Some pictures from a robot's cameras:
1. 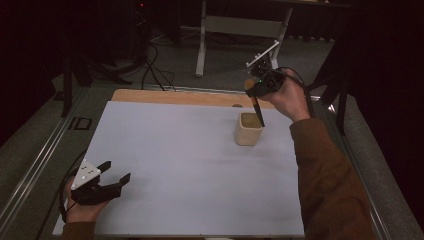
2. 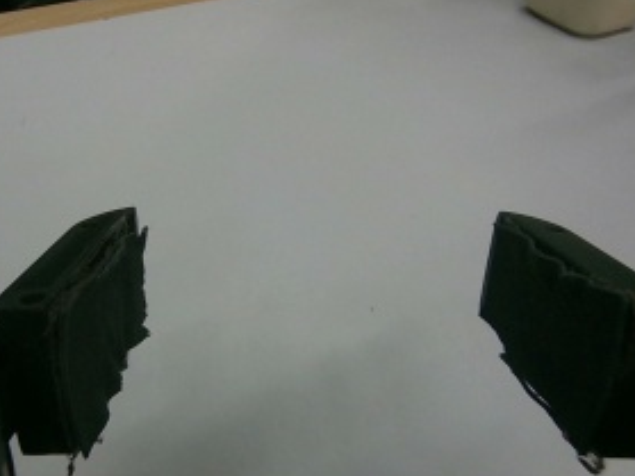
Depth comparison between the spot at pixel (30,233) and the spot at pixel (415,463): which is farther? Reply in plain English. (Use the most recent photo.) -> the spot at pixel (30,233)
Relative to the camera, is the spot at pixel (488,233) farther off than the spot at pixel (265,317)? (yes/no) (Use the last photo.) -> yes
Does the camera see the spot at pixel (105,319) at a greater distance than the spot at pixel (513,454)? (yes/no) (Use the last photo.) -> no
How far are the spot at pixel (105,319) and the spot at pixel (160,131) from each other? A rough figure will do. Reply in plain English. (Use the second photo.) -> ~23cm
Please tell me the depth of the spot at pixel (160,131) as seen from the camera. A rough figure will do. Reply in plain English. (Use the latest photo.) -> The camera is 28cm from the spot at pixel (160,131).
